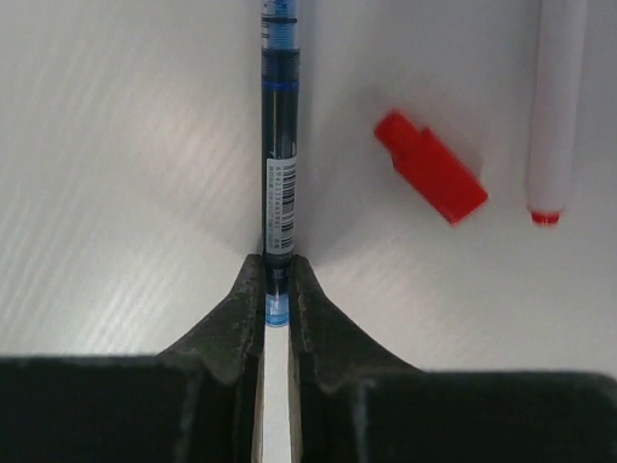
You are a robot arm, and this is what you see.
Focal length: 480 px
The point at 484,6 is how far from the camera? In cm, please. Number only. -> 11.3
The point at 4,329 is how far from the camera? In cm, please. Number only. -> 17.6
The point at 261,89 is how far from the camera? In cm, please. Number only. -> 11.9
The point at 321,110 is how far from the camera? In cm, please. Number only. -> 12.8
The point at 546,333 is how far from the camera? In cm, please. Number only. -> 16.0
The point at 240,301 is how far from the camera? In cm, please. Number only. -> 10.4
